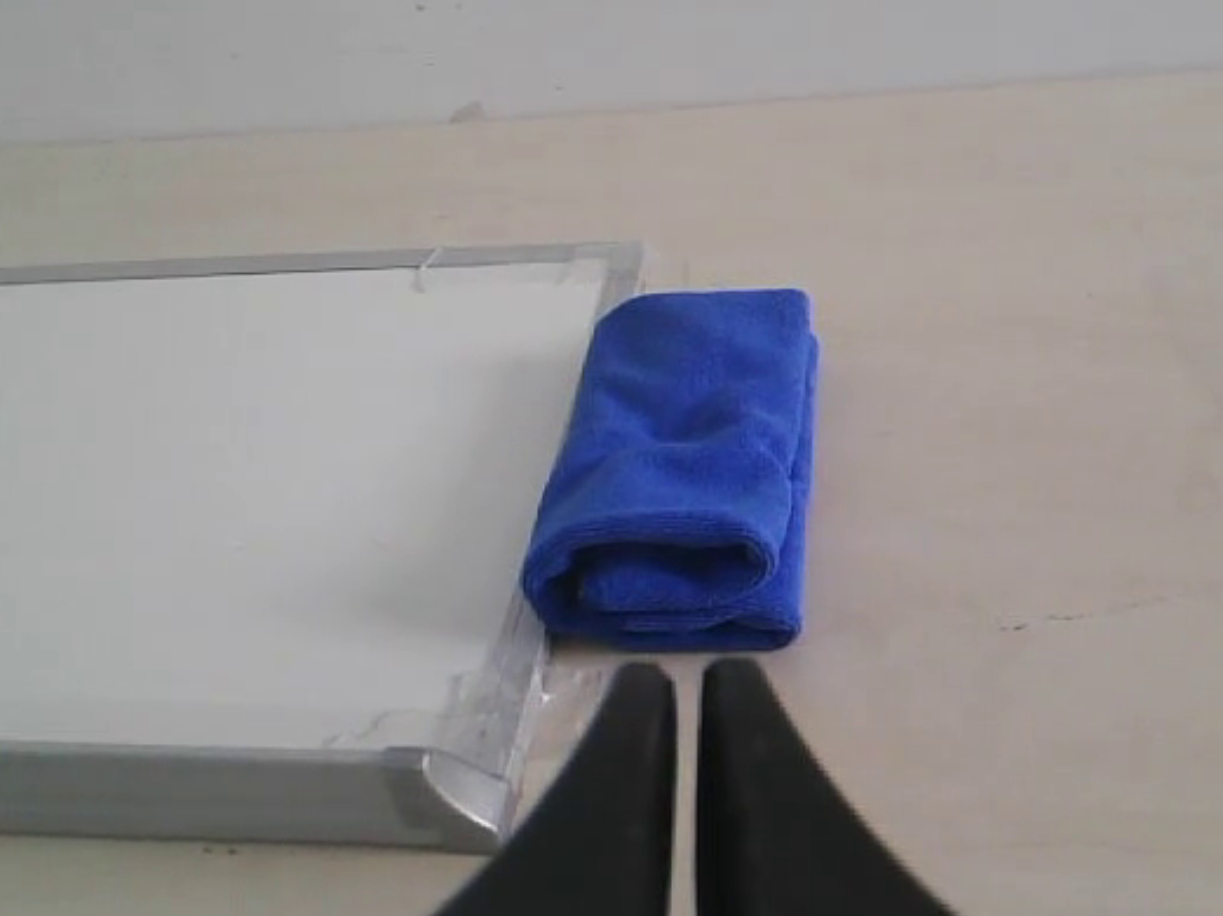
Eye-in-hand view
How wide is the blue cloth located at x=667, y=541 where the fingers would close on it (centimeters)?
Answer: I'd estimate 8.3 cm.
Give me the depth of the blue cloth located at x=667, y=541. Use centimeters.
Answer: Approximately 32.9 cm.
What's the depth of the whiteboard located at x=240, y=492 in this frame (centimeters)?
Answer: About 42.3 cm from the camera.
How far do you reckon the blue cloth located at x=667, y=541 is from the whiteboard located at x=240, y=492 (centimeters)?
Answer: Approximately 18.3 cm.
